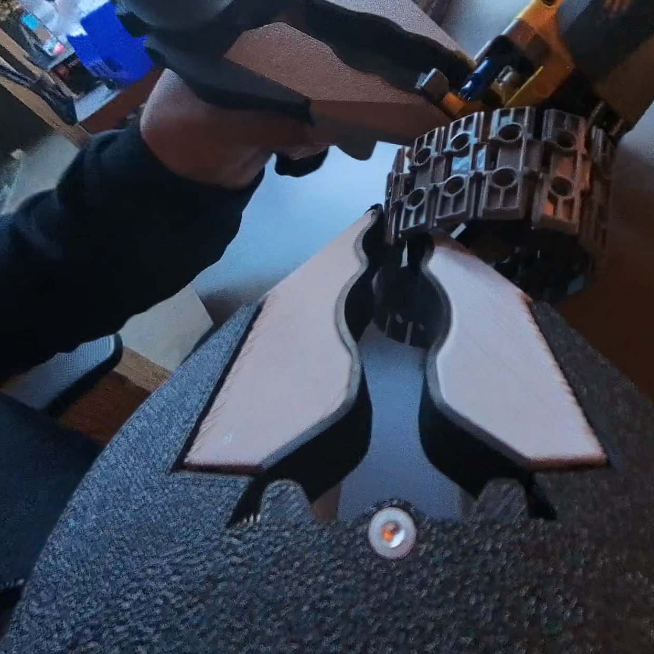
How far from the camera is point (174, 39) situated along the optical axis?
0.162 m

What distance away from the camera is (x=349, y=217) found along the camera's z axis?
12.09 inches

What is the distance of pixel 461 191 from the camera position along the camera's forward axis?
10.1cm

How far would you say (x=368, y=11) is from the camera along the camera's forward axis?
0.152 meters

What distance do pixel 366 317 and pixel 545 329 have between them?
4.3 centimetres

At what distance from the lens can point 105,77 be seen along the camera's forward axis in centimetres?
75.7

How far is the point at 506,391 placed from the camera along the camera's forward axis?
73 millimetres

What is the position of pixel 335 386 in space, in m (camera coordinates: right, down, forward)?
(0.003, 0.010, 0.079)

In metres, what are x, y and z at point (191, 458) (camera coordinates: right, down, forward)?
(-0.019, 0.019, 0.072)

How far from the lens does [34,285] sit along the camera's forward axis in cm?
32.0

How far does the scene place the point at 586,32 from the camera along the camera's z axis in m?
0.099

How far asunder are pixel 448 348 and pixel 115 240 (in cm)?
26.0

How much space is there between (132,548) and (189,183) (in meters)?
0.220

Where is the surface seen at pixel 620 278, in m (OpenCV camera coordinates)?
(0.130, -0.022, 0.167)

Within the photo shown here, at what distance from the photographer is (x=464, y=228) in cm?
12.4
